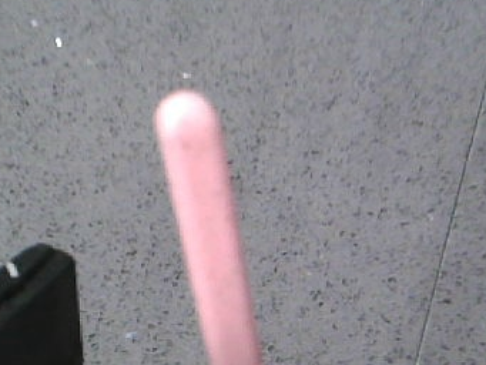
(1) How far are the gripper fingertips from the pale pink chopstick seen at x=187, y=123?
Solution: 4.8 cm
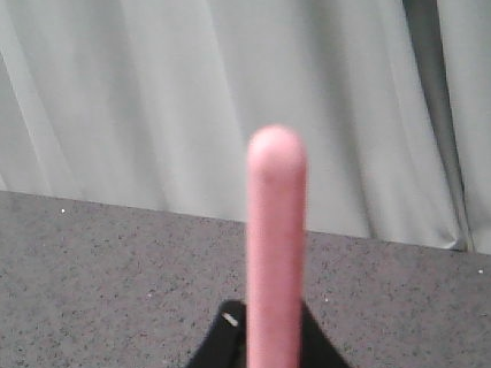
(2) How far are the gripper fingertips from the pale pink chopstick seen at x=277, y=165?
Solution: 6.0 cm
